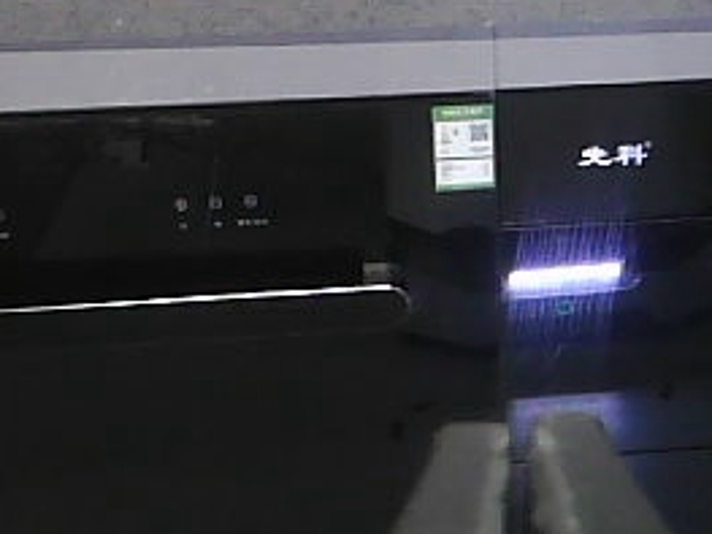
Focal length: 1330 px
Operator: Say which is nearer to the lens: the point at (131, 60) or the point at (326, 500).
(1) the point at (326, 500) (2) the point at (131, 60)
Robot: (2) the point at (131, 60)
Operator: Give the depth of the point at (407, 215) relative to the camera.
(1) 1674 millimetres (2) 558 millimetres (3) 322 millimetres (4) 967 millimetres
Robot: (4) 967 millimetres
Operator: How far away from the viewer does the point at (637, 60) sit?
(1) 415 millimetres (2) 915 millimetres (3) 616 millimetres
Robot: (2) 915 millimetres
